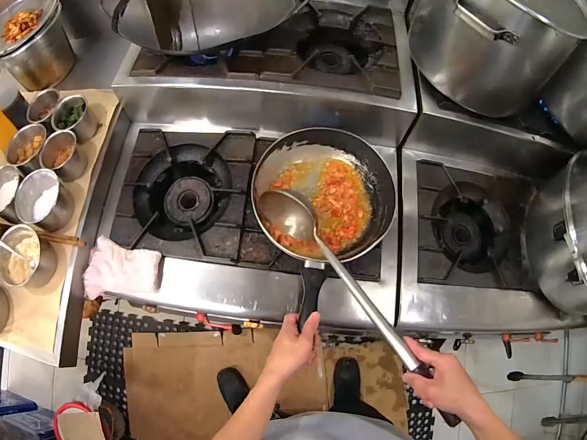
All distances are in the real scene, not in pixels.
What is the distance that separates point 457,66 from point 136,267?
2.623 ft

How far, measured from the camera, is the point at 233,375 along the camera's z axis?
125.1cm

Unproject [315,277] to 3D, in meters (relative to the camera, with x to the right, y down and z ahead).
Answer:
(0.039, 0.103, 0.624)

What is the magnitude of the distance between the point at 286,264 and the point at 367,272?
0.174 meters

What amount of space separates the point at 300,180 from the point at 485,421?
584 mm

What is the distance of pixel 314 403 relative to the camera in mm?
1223

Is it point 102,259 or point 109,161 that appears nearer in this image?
point 102,259

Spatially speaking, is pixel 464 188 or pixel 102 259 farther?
pixel 464 188

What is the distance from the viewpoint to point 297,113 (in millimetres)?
829

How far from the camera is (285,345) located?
1.629 feet

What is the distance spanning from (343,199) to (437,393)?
445 mm

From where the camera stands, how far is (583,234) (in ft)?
1.719

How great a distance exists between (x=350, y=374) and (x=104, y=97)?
4.195 ft

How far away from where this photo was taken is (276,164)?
0.731m

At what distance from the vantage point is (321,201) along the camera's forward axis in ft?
2.431

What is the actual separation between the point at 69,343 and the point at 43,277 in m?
0.149

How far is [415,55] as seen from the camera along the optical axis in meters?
0.701

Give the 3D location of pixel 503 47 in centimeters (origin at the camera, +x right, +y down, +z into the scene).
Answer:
(41.5, -33.9, 53.9)

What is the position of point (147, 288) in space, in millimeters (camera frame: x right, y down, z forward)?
(-298, 140, 667)

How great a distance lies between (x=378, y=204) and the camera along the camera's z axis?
726mm

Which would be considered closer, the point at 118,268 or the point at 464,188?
the point at 118,268
